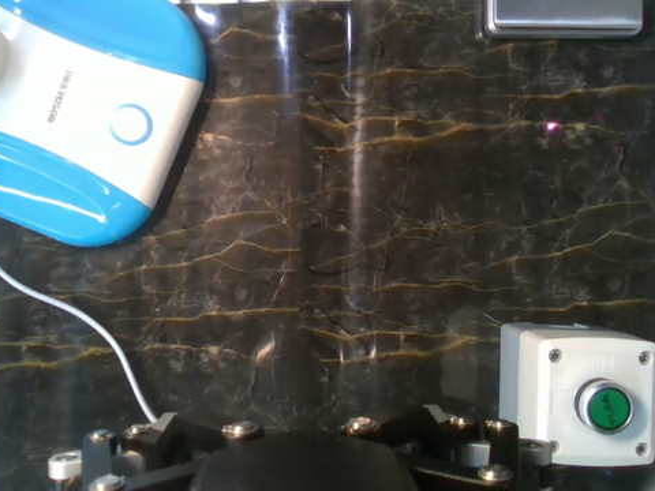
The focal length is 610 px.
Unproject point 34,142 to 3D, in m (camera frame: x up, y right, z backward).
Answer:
(0.065, -0.183, -0.383)

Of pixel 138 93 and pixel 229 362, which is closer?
pixel 138 93

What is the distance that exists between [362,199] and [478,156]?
0.085 m

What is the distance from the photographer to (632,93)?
43.1 centimetres

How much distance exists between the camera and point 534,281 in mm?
428

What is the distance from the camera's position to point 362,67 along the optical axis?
42.3cm

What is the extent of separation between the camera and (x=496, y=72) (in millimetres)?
426

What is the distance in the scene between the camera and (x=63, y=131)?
383 mm

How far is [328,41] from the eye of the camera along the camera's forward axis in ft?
1.385

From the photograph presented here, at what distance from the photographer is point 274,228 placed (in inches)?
16.58

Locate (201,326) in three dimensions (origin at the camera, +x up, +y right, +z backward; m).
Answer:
(-0.055, -0.086, -0.419)

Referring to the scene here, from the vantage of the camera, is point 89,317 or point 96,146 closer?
point 96,146

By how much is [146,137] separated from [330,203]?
0.128 metres

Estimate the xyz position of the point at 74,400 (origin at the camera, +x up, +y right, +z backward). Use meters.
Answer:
(-0.105, -0.171, -0.416)

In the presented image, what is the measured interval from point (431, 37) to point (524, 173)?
0.113 m

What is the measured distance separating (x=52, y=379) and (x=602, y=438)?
13.68 inches

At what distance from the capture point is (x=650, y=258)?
1.415 feet

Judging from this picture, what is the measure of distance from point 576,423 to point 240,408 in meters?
0.210

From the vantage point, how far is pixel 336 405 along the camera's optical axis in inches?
16.62

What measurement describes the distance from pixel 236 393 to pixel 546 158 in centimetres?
26.6

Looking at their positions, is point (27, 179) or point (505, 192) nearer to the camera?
point (27, 179)
